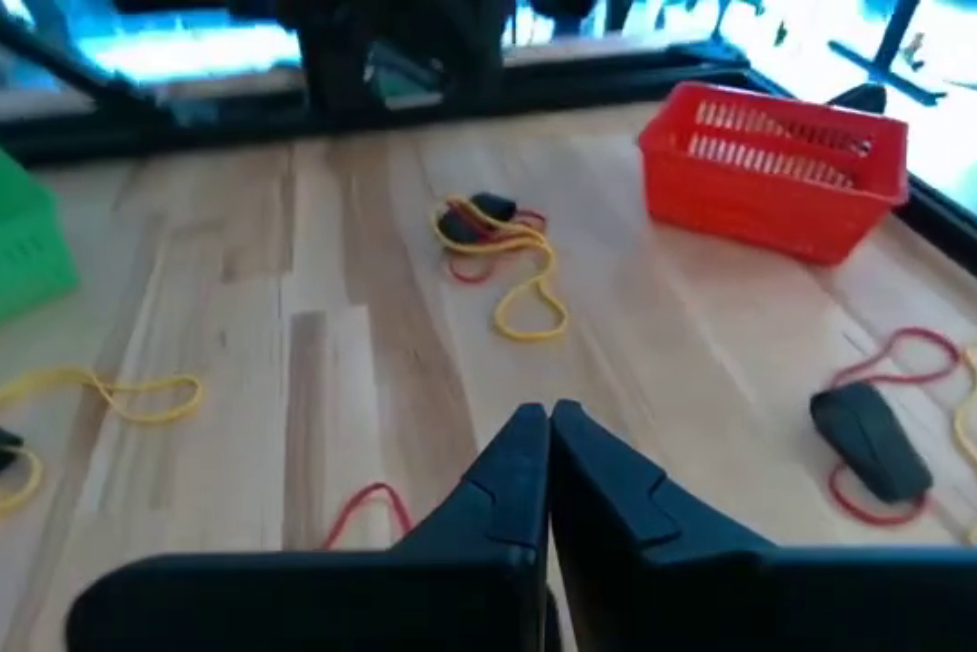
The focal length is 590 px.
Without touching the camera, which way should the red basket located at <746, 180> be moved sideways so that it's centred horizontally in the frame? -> left
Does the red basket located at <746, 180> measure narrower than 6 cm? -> no
